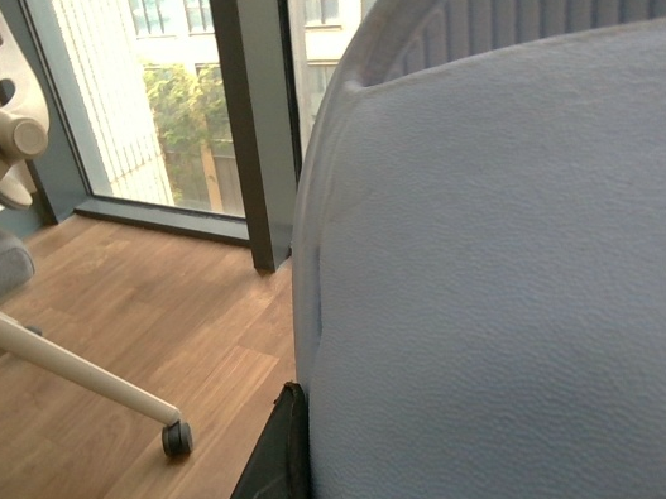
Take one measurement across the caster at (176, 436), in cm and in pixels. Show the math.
Physical span ≈ 5.2 cm
Edge pixels: (174, 423), (179, 455)
Apparent span = √((179 − 174)² + (455 − 423)²) = 32 px
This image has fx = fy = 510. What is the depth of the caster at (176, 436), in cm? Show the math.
Depth = focal length × physical span / apparent span = 510 × 5.2 / 32 = 82.9 cm
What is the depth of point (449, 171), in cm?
7.0
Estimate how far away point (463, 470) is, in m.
0.063
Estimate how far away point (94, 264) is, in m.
1.331
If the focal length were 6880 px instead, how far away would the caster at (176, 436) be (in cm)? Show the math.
Depth = focal length × physical span / apparent span = 6880 × 5.2 / 32 = 1118.0 cm
